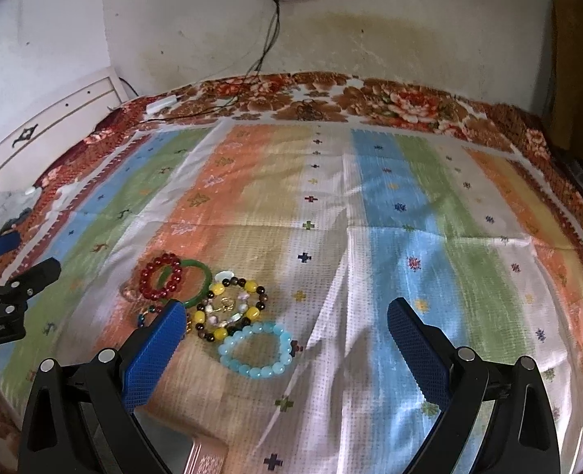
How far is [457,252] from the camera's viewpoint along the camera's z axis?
0.294m

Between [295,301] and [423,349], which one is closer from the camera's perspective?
[423,349]

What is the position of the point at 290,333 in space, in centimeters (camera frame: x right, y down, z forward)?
(-0.1, 9.4, 23.4)

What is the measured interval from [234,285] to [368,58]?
3.023 ft

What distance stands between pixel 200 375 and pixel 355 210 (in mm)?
294

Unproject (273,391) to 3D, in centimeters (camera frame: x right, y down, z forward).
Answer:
(-1.5, 13.6, 19.1)

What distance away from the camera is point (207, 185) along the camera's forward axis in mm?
434

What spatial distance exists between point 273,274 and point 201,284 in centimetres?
8.7

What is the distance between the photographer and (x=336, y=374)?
200mm

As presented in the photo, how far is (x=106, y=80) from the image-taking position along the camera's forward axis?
2.655 feet

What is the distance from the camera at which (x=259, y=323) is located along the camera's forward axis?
24.2 cm

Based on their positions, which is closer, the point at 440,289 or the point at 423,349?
the point at 423,349

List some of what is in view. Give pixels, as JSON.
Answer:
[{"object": "seemingly metal tin", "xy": [206, 468]}]

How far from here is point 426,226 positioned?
32.7 cm

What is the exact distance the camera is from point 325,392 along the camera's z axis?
18.8 centimetres

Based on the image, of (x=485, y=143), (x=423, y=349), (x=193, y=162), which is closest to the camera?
(x=423, y=349)

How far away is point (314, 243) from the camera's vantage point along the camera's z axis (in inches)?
12.56

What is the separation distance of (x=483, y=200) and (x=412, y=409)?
0.410 meters
